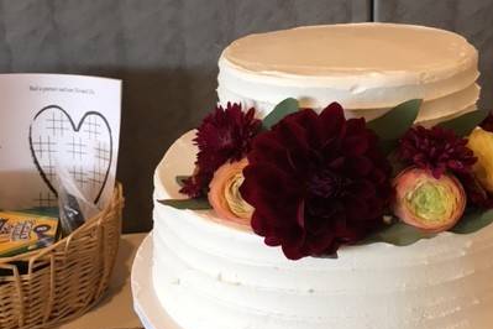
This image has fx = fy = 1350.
Longest visible extent of the cake top tier seen at (x=353, y=68) (centimetres)?
17.1 cm.
Could you tell me whether the dark red flower seen at (x=315, y=182) would fit into a gap 18 cm wide? (Y/N)
Y.
Report the depth value at the cake top tier seen at (x=353, y=68). (Unit: centimetres)
88.5 cm.
